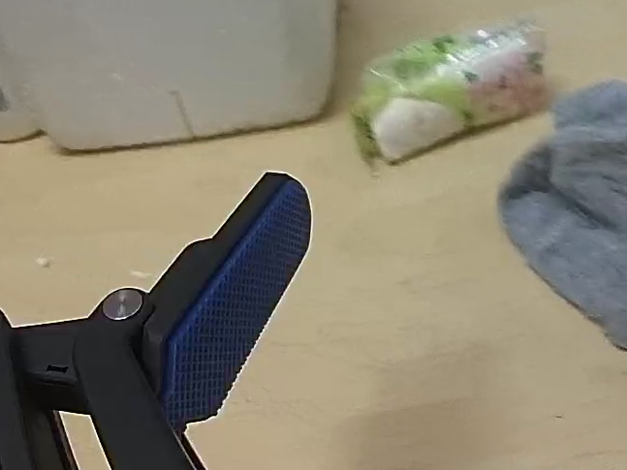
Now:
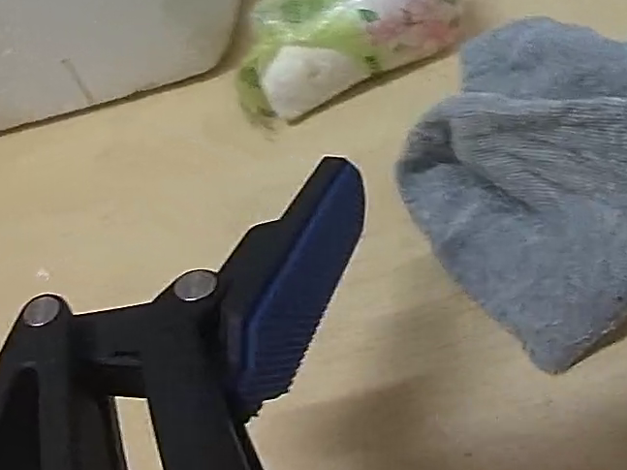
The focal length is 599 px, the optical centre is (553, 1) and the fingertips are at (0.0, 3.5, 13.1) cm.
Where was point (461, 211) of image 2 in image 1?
[553, 226]
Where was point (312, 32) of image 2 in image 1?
[422, 87]
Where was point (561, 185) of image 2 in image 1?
out of view
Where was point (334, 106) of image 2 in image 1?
[431, 152]
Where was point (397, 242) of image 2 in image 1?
[494, 254]
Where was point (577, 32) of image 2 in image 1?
out of view
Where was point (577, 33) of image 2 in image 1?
out of view
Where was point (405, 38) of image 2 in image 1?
[497, 99]
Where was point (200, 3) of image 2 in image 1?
[312, 58]
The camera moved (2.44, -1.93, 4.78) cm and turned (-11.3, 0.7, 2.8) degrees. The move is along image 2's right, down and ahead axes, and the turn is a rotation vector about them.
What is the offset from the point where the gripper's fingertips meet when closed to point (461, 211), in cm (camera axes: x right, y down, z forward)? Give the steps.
Match in image 1: (553, 226)
Lens distortion: small
Corrected for the turn = (553, 226) rotated by (11.3, -0.7, -2.8) degrees = (553, 99)
Parallax in y = 99 − 211 = -112 px
Pixels from centre = 99 − 1 = 98 px
Depth = (focal length × move down − pixels from centre × move ahead) / parallax = (599 × (-1.93) − 98 × 4.78) / (-112) = (-1156.07 − 468.44) / (-112) = -1624.51 / (-112) = 14.5 cm
Right of the camera ≈ -2.4 cm
Down from the camera ≈ 5.4 cm
Offset = (right, down, depth) − fingertips = (-2.4, 5.4, 14.5) − (0.0, 3.5, 13.1) = (-2.4, 1.9, 1.4) cm
Would closing now pinch that exact spot? no
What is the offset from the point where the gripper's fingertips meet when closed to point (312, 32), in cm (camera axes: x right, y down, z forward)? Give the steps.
Match in image 1: (422, 87)
Lens distortion: too large to triangulate
Depth by eye ≈ 18.4 cm
Right of the camera ≈ -7.9 cm
Down from the camera ≈ 1.0 cm
Offset = (right, down, depth) − fingertips = (-7.9, 1.0, 18.4) − (0.0, 3.5, 13.1) = (-7.9, -2.5, 5.3) cm
Would closing now pinch that exact spot? no
